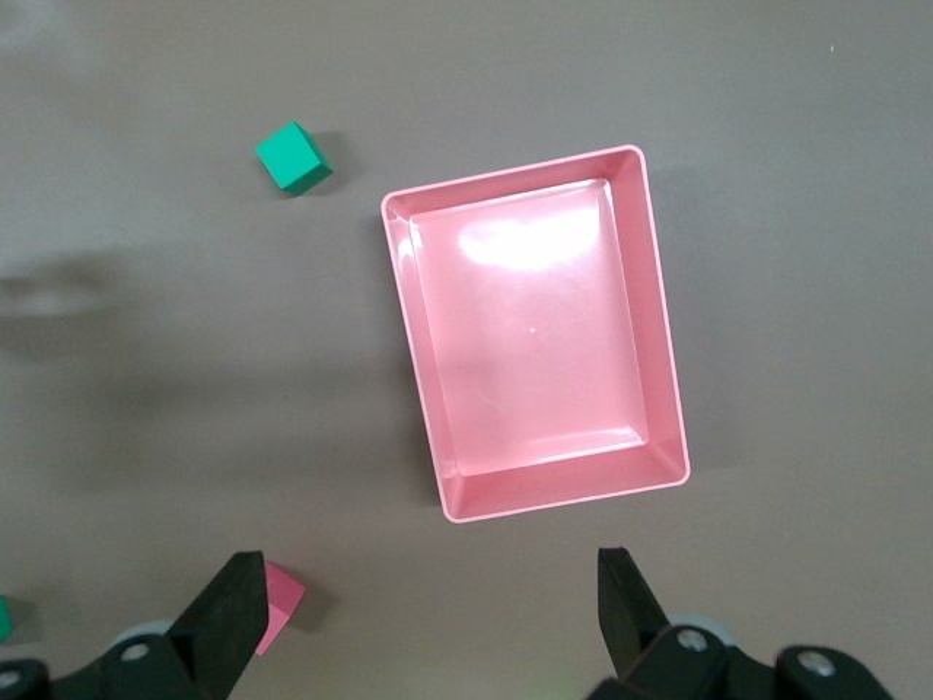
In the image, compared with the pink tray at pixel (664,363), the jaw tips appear lower.
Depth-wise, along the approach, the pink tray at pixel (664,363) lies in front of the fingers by 38.6 cm.
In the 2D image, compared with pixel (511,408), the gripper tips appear lower.
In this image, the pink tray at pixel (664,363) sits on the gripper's right.
